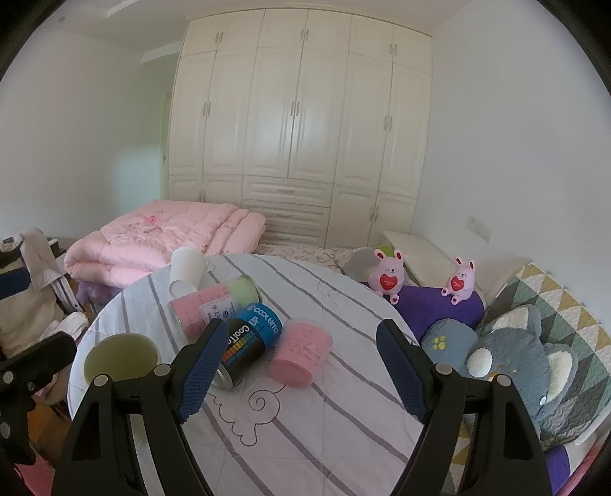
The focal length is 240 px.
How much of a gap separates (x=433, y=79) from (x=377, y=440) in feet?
7.98

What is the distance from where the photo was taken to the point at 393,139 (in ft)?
5.62

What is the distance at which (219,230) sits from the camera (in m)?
1.24

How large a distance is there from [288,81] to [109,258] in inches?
71.89

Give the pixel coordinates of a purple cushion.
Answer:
(435,305)

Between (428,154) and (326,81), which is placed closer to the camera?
(326,81)

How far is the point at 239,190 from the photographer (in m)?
1.97

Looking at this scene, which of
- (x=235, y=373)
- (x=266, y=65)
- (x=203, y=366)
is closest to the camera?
(x=203, y=366)

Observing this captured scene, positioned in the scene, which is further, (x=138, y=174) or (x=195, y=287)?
(x=138, y=174)

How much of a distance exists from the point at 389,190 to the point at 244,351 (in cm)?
200.8

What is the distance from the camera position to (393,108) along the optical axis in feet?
5.21

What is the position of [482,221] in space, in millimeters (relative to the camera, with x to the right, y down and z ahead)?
(1026, -228, 1024)

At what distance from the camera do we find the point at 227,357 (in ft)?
0.73

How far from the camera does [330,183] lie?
6.310ft

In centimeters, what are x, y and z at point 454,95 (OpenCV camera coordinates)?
(114.2, -123.5, 113.6)

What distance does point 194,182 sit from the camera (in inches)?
76.31

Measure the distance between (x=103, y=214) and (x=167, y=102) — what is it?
6.280 ft

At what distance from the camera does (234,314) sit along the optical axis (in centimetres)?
31.5
